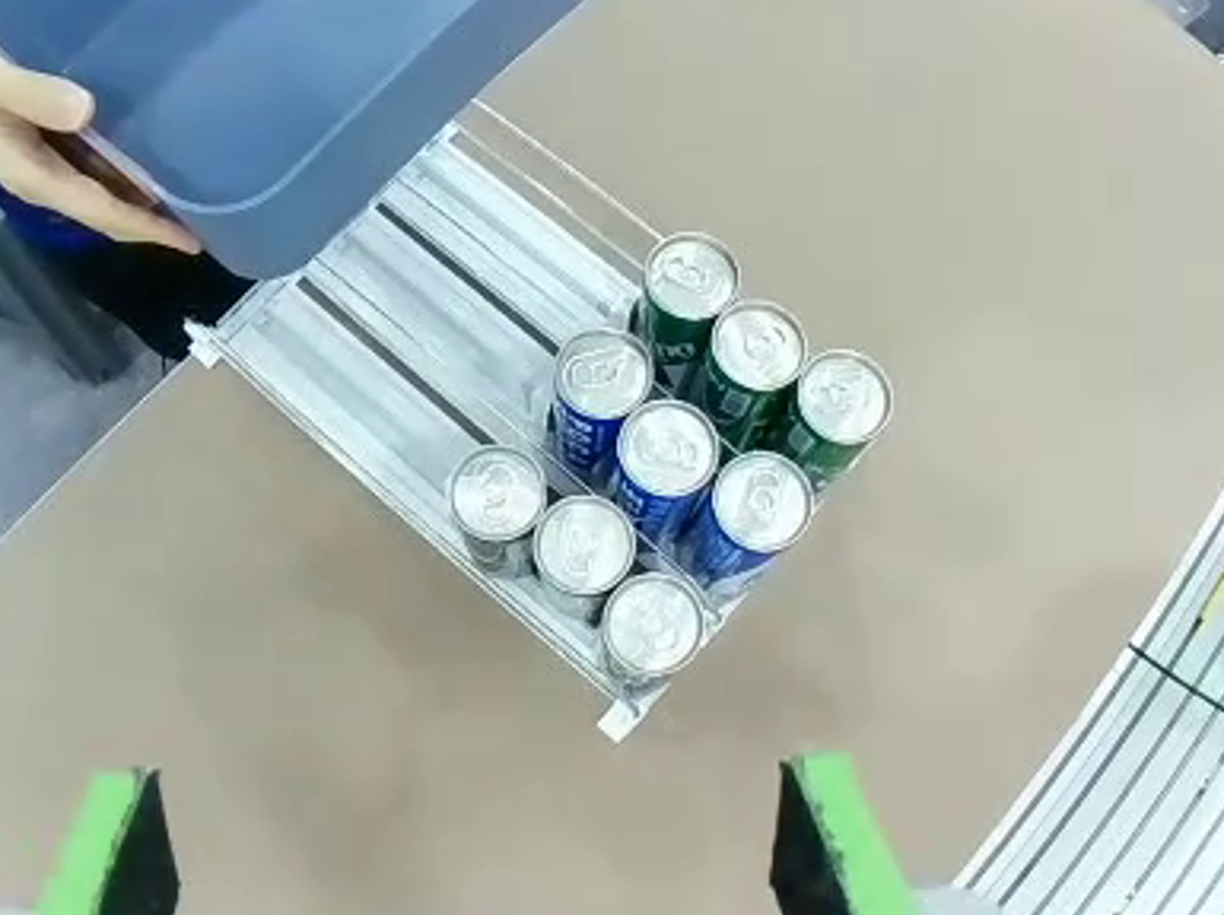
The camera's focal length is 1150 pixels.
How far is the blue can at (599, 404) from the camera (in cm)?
59.0
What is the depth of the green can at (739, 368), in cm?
60.9
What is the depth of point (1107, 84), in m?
0.791
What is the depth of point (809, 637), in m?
0.679
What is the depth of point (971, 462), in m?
0.706
